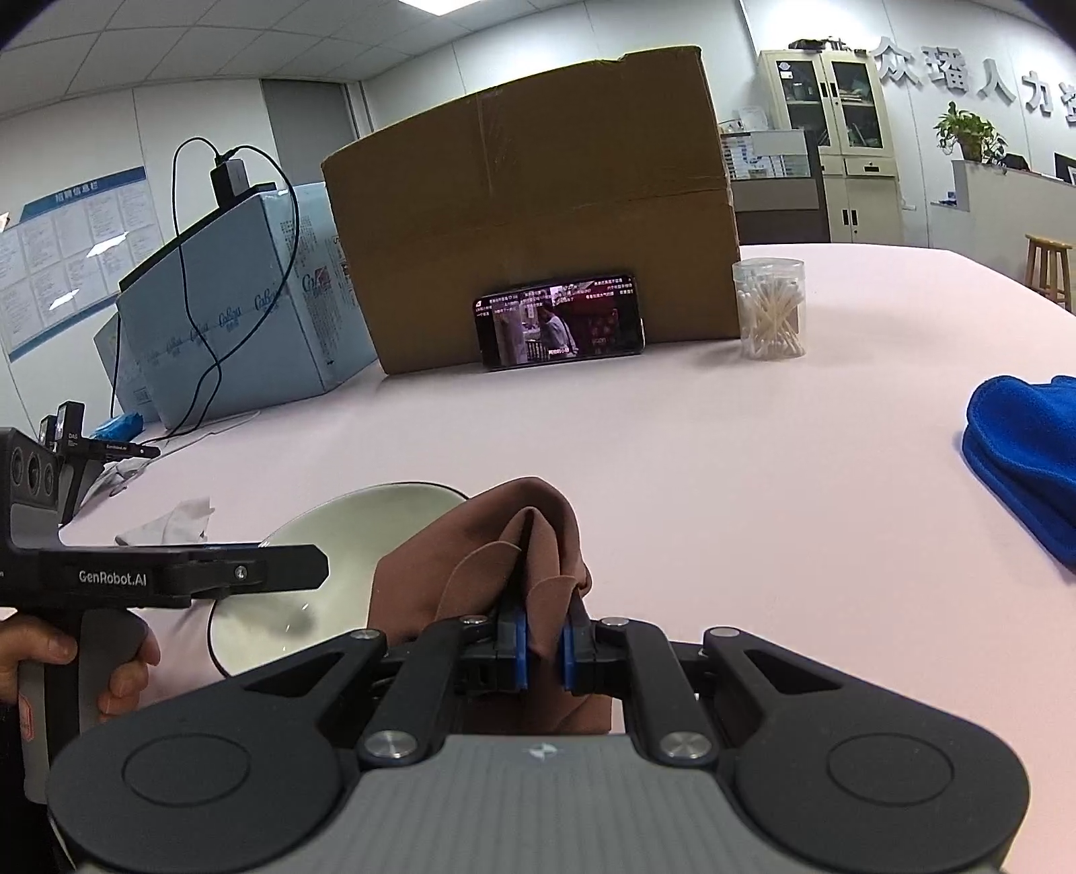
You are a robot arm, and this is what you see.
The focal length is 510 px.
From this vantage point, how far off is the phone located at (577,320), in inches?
18.6 inches
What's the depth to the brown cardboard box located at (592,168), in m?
0.404 meters
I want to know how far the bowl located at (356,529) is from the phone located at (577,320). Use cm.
32.8 centimeters
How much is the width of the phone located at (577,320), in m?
0.079 meters
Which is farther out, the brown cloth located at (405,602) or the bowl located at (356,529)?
The bowl
